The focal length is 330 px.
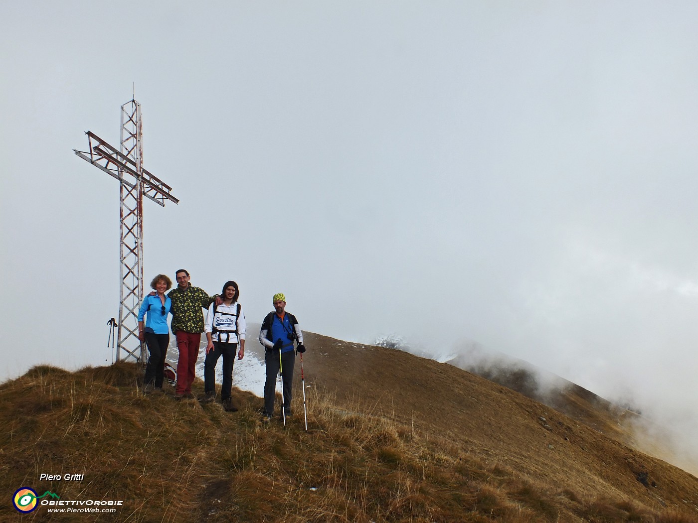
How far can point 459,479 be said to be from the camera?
5.82m

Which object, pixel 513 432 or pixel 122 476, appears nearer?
pixel 122 476

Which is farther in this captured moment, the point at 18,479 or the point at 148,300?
the point at 148,300

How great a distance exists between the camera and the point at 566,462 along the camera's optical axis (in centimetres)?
2031

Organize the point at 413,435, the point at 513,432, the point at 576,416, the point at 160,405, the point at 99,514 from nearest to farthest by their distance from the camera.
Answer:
the point at 99,514 < the point at 160,405 < the point at 413,435 < the point at 513,432 < the point at 576,416

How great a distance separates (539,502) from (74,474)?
698 centimetres

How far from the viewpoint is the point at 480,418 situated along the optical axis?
22266 mm

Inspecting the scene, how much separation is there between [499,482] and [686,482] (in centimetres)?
3336

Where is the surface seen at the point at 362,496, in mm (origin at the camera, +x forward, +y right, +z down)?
(4727, 195, 3349)

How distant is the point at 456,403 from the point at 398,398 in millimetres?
4817

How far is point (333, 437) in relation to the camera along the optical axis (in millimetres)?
6582

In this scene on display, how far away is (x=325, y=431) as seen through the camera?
675cm

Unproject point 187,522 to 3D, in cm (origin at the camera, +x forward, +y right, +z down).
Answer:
(377, -183, 297)

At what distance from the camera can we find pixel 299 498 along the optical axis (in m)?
4.36

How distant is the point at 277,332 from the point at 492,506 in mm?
4830

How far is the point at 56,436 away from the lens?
457 centimetres

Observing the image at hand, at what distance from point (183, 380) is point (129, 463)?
2978 millimetres

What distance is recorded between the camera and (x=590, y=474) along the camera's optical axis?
65.0 ft

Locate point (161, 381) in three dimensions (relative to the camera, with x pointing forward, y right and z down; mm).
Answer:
(7648, -4327, 2764)

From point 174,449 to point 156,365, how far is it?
2790mm

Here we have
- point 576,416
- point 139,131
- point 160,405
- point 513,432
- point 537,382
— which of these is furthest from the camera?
point 537,382

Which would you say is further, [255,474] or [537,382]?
[537,382]

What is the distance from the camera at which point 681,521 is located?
540 cm
